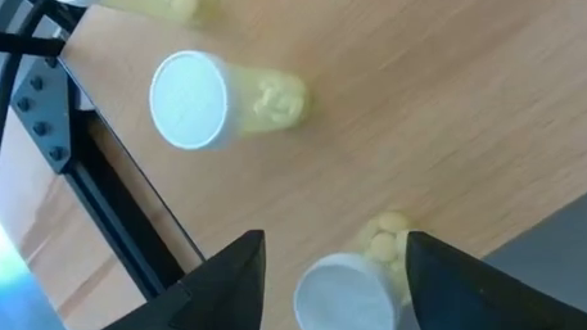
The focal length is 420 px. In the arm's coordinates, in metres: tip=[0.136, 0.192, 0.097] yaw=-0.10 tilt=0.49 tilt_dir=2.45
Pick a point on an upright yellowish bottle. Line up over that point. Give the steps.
Upright yellowish bottle: pixel (348, 307)
Where the gripper would land: (337, 248)
Error right in the picture ≈ 0.005 m
Error up in the picture ≈ -0.013 m
Picture right, in the arm's axes = (cos(yaw), sin(yaw)) = (cos(-0.10), sin(-0.10)) = (0.995, -0.100)
Picture up, in the arm's axes = (-sin(yaw), cos(yaw)) = (0.100, 0.995)
Move = error right * picture right + error up * picture up = 0.005 * (0.995, -0.100) + (-0.013) * (0.100, 0.995) = (0.004, -0.013) m
Goal = tip + move = (0.136, 0.192) + (0.004, -0.013) = (0.140, 0.179) m
Length of the move = sqrt(0.004^2 + (-0.013)^2) = 0.014 m
Lined up already (within 0.02 m)? 0.014 < 0.02, so yes
